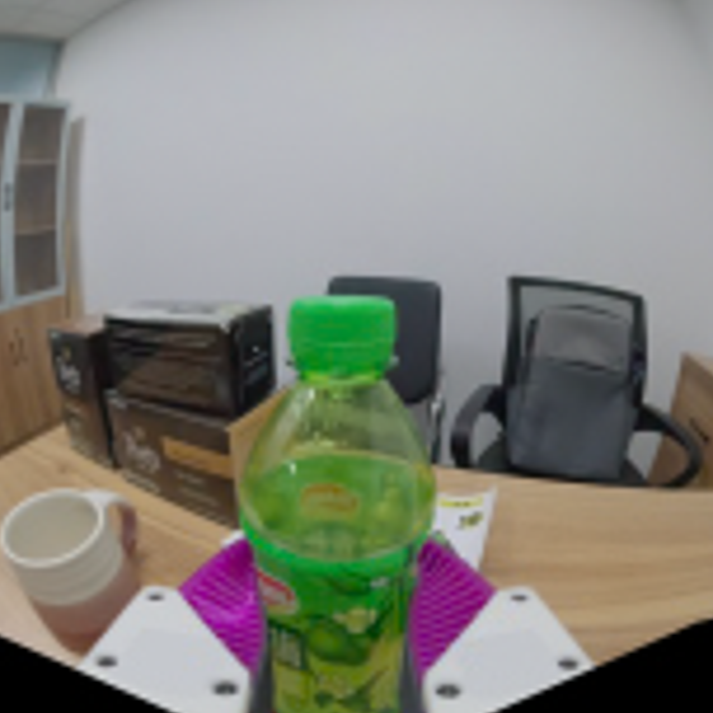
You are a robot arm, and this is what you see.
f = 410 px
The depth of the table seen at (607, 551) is 261 millimetres.
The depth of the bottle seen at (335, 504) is 84 millimetres.
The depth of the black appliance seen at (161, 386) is 288 millimetres.
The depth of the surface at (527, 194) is 1173 millimetres.
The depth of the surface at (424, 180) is 1264 millimetres.
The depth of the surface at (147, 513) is 302 millimetres.
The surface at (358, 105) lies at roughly 1249 millimetres from the camera.
